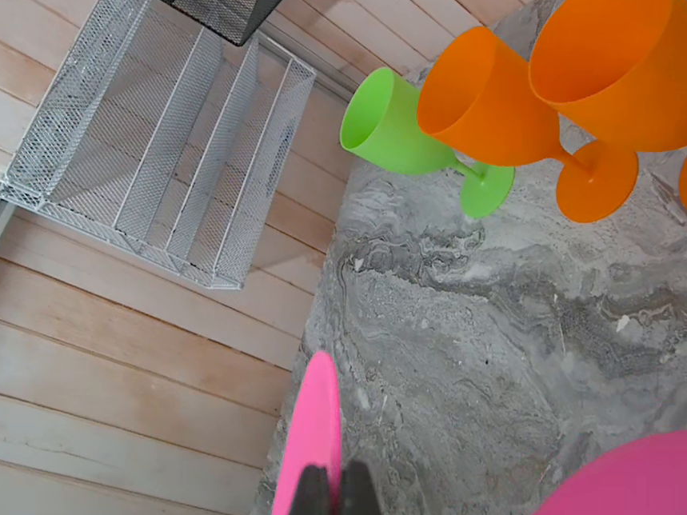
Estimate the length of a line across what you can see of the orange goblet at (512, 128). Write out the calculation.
Physical span ≈ 18.5 cm
Opposite edges: (436, 63), (611, 212)
Span in pixels = √((611 − 436)² + (212 − 63)²) = 230 px
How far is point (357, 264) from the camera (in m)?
0.740
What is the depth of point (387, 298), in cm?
64.8
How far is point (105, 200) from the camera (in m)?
0.661
